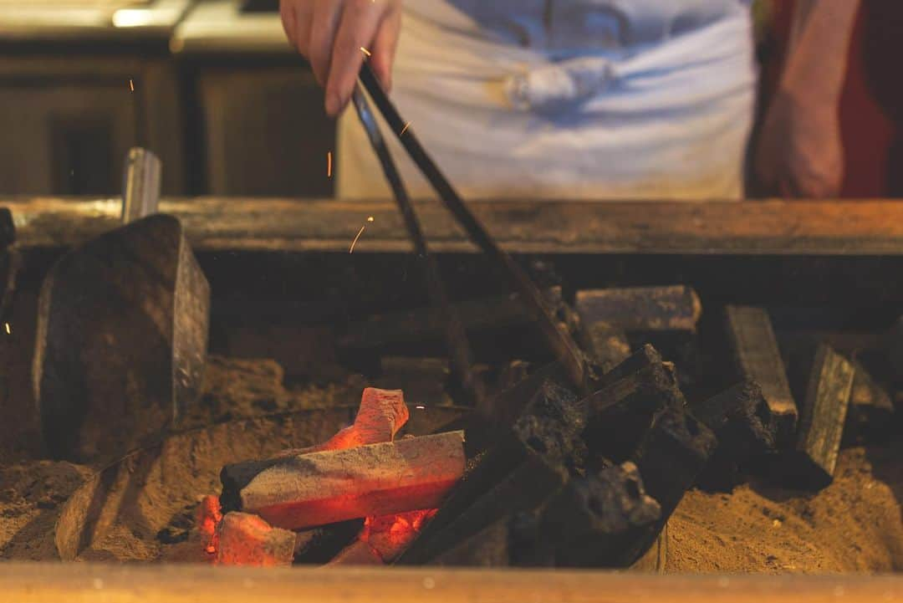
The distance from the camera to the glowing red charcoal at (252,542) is 34.9 inches.
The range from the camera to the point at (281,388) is 47.7 inches.
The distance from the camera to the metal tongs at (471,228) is 39.3 inches.
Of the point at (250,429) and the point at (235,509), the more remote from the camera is the point at (250,429).
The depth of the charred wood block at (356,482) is 36.4 inches.
